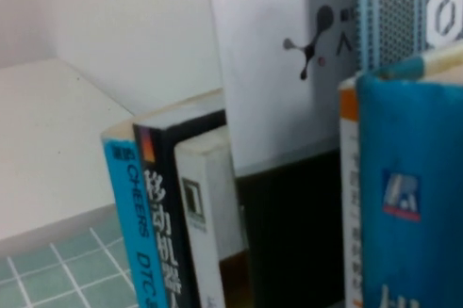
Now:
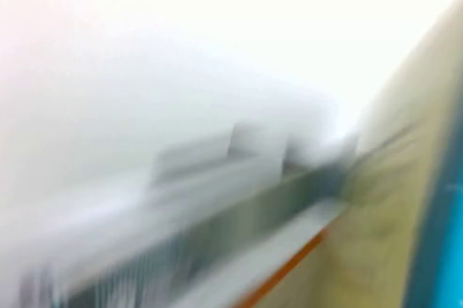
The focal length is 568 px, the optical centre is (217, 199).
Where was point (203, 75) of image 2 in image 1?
out of view
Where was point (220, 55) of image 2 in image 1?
out of view
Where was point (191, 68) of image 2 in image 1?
out of view
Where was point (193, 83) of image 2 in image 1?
out of view
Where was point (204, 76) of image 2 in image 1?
out of view
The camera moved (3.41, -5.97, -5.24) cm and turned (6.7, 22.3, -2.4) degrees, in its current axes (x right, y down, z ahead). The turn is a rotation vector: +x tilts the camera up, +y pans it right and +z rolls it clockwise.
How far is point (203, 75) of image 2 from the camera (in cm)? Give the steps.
Match in image 1: out of view, so can't triangulate
Depth by eye ~ 35.1 cm
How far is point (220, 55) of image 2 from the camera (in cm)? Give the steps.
Match in image 1: out of view, so can't triangulate
Depth by eye ~ 35.2 cm
